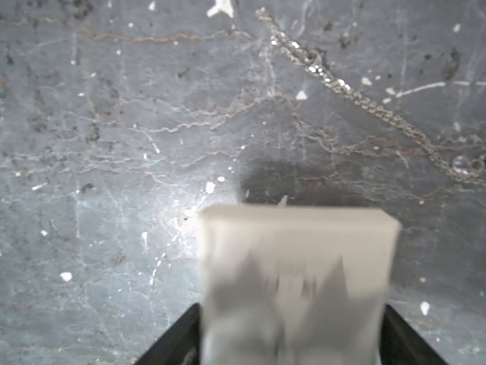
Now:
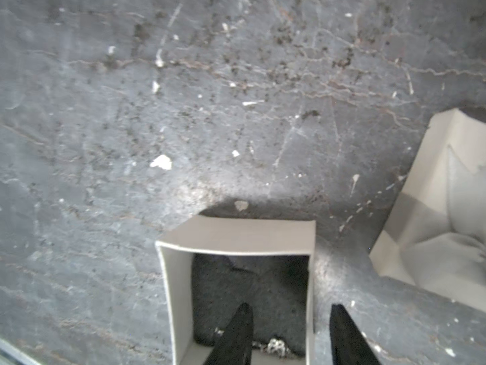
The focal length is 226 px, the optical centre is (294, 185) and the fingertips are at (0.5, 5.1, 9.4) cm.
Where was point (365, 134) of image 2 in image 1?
[136, 196]
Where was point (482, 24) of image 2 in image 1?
[190, 78]
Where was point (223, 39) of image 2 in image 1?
out of view
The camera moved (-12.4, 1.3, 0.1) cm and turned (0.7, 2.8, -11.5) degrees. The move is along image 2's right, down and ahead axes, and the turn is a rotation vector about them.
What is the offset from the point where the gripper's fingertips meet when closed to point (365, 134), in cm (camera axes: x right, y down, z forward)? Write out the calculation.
Same point in image 1: (136, 196)
Lens distortion: small
Without the rotation = (136, 196) rotated by (-0.7, -2.8, 11.5) degrees = (120, 165)
Shift in x = 120 − 365 = -245 px
Pixels from centre = 120 − 294 = -174 px
Depth = (focal length × move right − pixels from centre × move ahead) ÷ shift = (226 × (-12.4) − (-174) × 0.1) ÷ (-245) = (-2802.4 − (-17.4)) ÷ (-245) = -2785 ÷ (-245) = 11.4 cm
Right of the camera ≈ 3.5 cm
Down from the camera ≈ -2.4 cm
Offset = (right, down, depth) − fingertips = (3.5, -2.4, 11.4) − (0.5, 5.1, 9.4) = (3.0, -7.5, 2.0) cm
If I closed now, would that point be between the fingertips? no
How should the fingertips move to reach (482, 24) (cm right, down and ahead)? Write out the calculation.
Same point in image 1: (190, 78)
Lens distortion: small
Without the rotation = (190, 78) rotated by (-0.7, -2.8, 11.5) degrees = (201, 59)
Shift in x = 201 − 482 = -281 px
Pixels from centre = 201 − 294 = -93 px
Depth = (focal length × move right − pixels from centre × move ahead) ÷ shift = (226 × (-12.4) − (-93) × 0.1) ÷ (-281) = (-2802.4 − (-9.3)) ÷ (-281) = -2793.1 ÷ (-281) = 9.9 cm
Right of the camera ≈ 8.3 cm
Down from the camera ≈ -6.6 cm
Offset = (right, down, depth) − fingertips = (8.3, -6.6, 9.9) − (0.5, 5.1, 9.4) = (7.8, -11.7, 0.5) cm
If I closed now, would that point be between the fingertips? no
